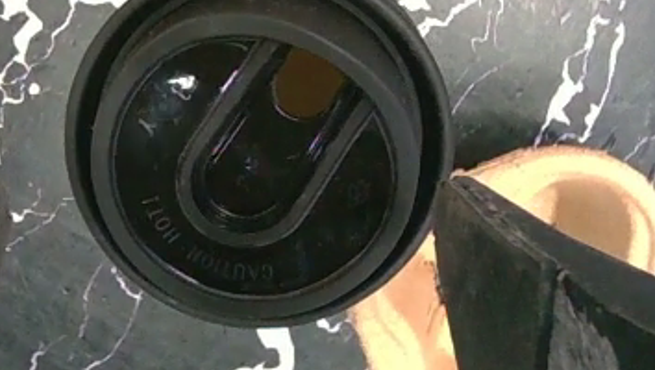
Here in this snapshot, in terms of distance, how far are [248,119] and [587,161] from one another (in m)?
0.128

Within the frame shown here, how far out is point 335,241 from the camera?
0.589 feet

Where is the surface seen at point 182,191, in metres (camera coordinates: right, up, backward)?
(-0.032, -0.001, -0.173)

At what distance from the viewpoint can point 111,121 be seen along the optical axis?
0.166 meters

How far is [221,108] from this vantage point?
6.53 inches

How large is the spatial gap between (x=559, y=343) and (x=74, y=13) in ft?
0.757

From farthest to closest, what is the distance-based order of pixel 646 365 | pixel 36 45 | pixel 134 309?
pixel 134 309, pixel 36 45, pixel 646 365

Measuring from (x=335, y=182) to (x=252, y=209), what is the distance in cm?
2.0

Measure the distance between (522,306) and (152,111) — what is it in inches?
3.63

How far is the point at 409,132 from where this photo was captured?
0.550 ft

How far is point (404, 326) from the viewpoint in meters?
0.274

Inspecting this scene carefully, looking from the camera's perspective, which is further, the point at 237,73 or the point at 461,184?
the point at 237,73

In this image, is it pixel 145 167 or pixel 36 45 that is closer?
pixel 145 167

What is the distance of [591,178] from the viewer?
258mm

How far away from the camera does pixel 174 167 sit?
6.82 inches

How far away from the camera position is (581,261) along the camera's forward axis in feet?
0.346

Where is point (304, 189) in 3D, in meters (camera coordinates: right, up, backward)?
(-0.005, -0.001, -0.173)

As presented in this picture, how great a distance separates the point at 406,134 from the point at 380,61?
0.052ft

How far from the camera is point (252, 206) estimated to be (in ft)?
0.585

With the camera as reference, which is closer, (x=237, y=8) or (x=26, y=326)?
(x=237, y=8)

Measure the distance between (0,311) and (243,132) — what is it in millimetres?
192

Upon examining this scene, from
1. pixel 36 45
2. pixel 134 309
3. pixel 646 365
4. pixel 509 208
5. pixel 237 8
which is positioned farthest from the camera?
pixel 134 309

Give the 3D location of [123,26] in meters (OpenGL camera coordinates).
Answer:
(-0.045, 0.035, -0.170)
